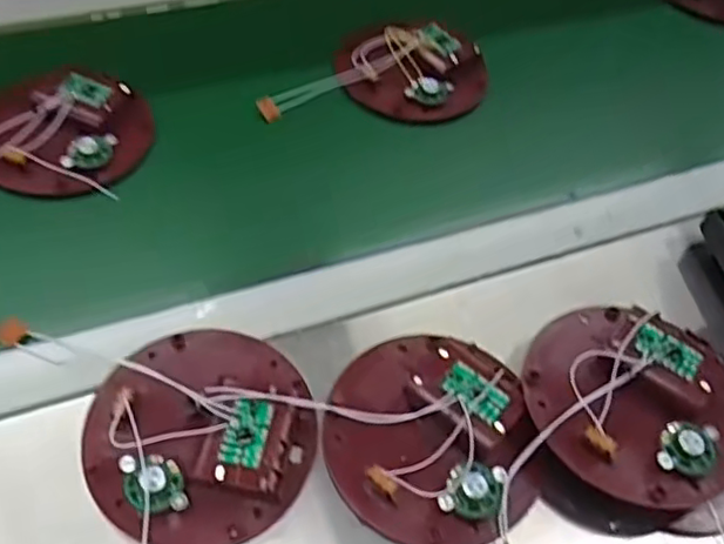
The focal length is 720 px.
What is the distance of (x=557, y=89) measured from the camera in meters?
1.253

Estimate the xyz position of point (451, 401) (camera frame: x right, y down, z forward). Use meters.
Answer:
(0.049, 0.071, 0.397)

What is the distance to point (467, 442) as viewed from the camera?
0.390 m

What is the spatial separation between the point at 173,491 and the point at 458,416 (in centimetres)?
15.4

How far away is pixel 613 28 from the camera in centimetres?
114.6

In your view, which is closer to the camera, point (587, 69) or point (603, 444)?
point (603, 444)

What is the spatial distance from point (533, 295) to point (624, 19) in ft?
2.158

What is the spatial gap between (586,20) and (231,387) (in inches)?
39.05

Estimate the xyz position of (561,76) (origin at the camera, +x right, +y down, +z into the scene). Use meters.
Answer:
(0.342, -0.334, 1.242)

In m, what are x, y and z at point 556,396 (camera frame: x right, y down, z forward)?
(0.107, 0.068, 0.399)

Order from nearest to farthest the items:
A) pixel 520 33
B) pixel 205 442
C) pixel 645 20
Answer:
pixel 205 442, pixel 645 20, pixel 520 33

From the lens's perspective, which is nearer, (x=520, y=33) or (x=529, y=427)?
(x=529, y=427)

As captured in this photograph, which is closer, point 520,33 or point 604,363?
point 604,363

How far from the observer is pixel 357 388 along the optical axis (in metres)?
0.418

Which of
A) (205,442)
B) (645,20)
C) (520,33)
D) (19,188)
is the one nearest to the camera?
(205,442)

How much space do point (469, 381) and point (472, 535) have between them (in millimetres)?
81

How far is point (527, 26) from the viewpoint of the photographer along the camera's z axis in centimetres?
121.2

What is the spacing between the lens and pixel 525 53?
1.245 m

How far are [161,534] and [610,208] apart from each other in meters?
0.367

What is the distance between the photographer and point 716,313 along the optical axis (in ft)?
1.652

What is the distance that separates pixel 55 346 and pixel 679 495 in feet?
1.151

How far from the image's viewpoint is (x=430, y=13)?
4.091ft

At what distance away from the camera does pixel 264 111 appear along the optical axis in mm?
549
